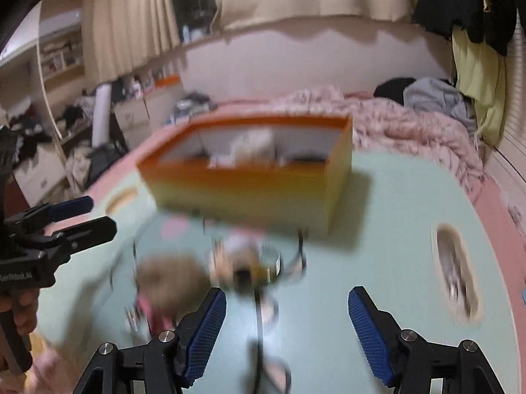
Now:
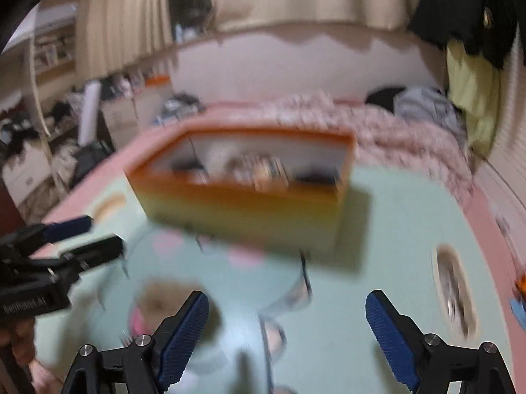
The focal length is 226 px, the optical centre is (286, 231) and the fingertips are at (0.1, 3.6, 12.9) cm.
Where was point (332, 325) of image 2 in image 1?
[324, 300]
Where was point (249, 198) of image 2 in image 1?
[249, 181]
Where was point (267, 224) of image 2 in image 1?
[265, 204]
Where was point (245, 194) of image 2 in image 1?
[245, 177]
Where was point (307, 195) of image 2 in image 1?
[299, 174]
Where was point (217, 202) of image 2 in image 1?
[220, 187]
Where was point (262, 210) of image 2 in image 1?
[260, 192]
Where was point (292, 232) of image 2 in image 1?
[288, 211]
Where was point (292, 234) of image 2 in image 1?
[289, 213]
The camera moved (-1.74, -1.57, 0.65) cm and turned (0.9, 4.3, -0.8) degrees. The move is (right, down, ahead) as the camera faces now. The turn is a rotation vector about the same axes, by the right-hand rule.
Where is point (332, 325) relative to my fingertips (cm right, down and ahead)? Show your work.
Match in image 1: (324, 300)
Lens distortion: small
With the camera's turn undone = (324, 300) rotated by (-0.9, -4.3, 0.8) degrees = (306, 304)
Disparity in x = 306 - 332 = -26 px
Pixels from centre = 306 - 286 = 20 px
Depth = (focal length * move right - pixels from centre * move ahead) / disparity = (226 * (-1.74) - 20 * 0.65) / (-26) = (-393.24 - 13) / (-26) = -406.24 / (-26) = 15.6 cm
Right of the camera ≈ 3.4 cm
Down from the camera ≈ 7.1 cm
From the fingertips = (right, down, depth) - fingertips = (3.4, 7.1, 15.6) - (0.1, 3.6, 12.9) = (3.3, 3.5, 2.7) cm
Would the fingertips close on that exact spot? no
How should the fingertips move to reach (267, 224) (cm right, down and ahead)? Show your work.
Match in image 1: (265, 204)
Lens distortion: small
With the camera's turn undone = (265, 204) rotated by (-0.9, -4.3, 0.8) degrees = (248, 207)
Disparity in x = 248 - 267 = -19 px
Pixels from centre = 248 - 286 = -38 px
Depth = (focal length * move right - pixels from centre * move ahead) / disparity = (226 * (-1.74) - (-38) * 0.65) / (-19) = (-393.24 - (-24.7)) / (-19) = -368.54 / (-19) = 19.4 cm
Right of the camera = (x - centre x) * depth / focal length = (267 - 286) * 19.4 / 226 = -1.6 cm
Down from the camera = (y - centre y) * depth / focal length = (224 - 231) * 19.4 / 226 = -0.6 cm
From the fingertips = (right, down, depth) - fingertips = (-1.6, -0.6, 19.4) - (0.1, 3.6, 12.9) = (-1.7, -4.2, 6.5) cm
Would the fingertips close on that exact spot? no
